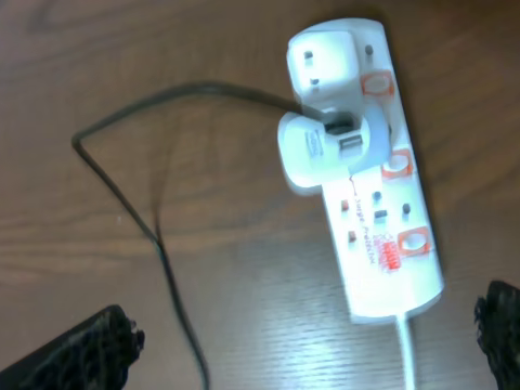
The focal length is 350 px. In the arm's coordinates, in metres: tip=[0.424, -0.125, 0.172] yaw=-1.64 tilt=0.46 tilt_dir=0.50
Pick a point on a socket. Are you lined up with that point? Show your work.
Socket: pixel (377, 211)
Where the gripper would land: (351, 235)
Error right in the image ≈ 0.017 m
Error up in the image ≈ 0.017 m
Image right, in the arm's axes = (cos(yaw), sin(yaw)) = (cos(-1.64), sin(-1.64)) = (-0.069, -0.998)
Image up, in the arm's axes = (-sin(yaw), cos(yaw)) = (0.998, -0.069)
Move = error right × image right + error up × image up = 0.017 × (-0.069, -0.998) + 0.017 × (0.998, -0.069) = (0.016, -0.018) m
Goal = tip + move = (0.424, -0.125) + (0.016, -0.018) = (0.440, -0.143) m
Length of the move = √(0.016² + (-0.018)²) = 0.024 m
Lined up (within 0.02 m)? 0.024 ≥ 0.02, so no
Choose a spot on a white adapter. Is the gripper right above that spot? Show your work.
White adapter: pixel (328, 153)
Where the gripper would land: (351, 235)
Error right in the image ≈ -0.011 m
Error up in the image ≈ 0.054 m
Image right, in the arm's axes = (cos(yaw), sin(yaw)) = (cos(-1.64), sin(-1.64)) = (-0.069, -0.998)
Image up, in the arm's axes = (-sin(yaw), cos(yaw)) = (0.998, -0.069)
Move = error right × image right + error up × image up = -0.011 × (-0.069, -0.998) + 0.054 × (0.998, -0.069) = (0.055, 0.007) m
Goal = tip + move = (0.424, -0.125) + (0.055, 0.007) = (0.479, -0.118) m
Length of the move = √(0.055² + 0.007²) = 0.055 m
Lined up (within 0.02 m)? 0.055 ≥ 0.02, so no
